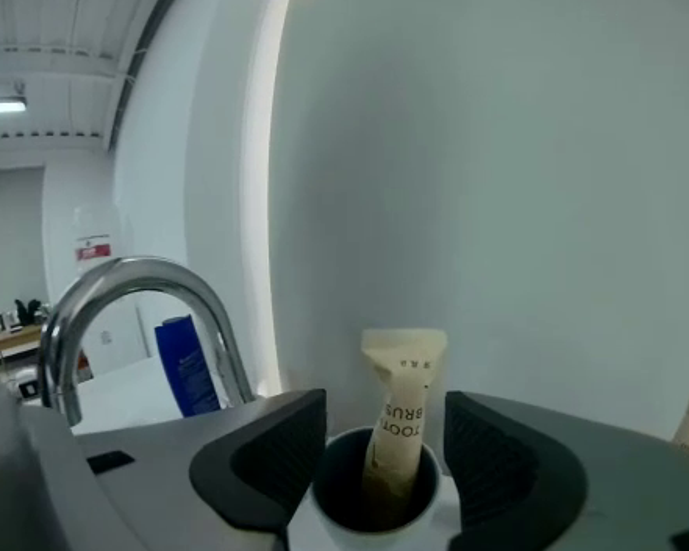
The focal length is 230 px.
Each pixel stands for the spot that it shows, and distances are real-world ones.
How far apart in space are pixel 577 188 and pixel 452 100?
18.4cm

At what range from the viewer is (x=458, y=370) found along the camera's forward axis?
0.280m

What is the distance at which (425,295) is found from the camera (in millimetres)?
295

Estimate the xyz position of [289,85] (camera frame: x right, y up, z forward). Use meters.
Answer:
(-0.124, 0.377, 0.399)

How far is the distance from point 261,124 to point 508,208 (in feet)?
1.618

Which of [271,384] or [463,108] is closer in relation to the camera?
[463,108]

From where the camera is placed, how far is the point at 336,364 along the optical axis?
0.411 meters

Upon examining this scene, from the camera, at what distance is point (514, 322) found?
229mm

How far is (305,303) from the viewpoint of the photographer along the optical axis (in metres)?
0.435

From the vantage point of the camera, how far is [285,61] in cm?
40.4

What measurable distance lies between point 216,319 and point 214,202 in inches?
12.38

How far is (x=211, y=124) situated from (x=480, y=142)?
461 millimetres

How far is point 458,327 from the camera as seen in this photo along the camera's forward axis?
273 millimetres

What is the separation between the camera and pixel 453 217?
258 mm

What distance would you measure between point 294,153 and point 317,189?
0.097 m

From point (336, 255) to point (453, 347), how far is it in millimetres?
222

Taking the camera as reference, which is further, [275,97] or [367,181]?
[275,97]

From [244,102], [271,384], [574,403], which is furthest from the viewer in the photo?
[271,384]

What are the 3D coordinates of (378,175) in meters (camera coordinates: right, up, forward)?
(0.045, 0.140, 0.311)

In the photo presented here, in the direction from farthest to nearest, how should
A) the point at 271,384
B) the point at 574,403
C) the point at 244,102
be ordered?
the point at 271,384
the point at 244,102
the point at 574,403

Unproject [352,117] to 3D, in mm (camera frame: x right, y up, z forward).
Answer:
(4, 242, 323)

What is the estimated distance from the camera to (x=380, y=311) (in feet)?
1.116
